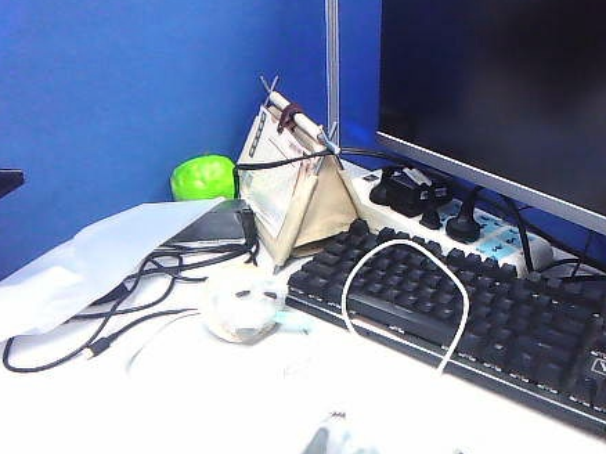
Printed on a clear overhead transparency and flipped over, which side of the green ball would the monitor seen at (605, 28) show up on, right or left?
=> Left.
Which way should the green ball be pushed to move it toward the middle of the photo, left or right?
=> Right.
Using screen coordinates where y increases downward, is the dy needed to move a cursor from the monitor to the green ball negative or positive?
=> Positive.
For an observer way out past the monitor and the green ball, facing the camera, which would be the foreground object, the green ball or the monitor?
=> The green ball.
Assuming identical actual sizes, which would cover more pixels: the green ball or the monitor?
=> The monitor.
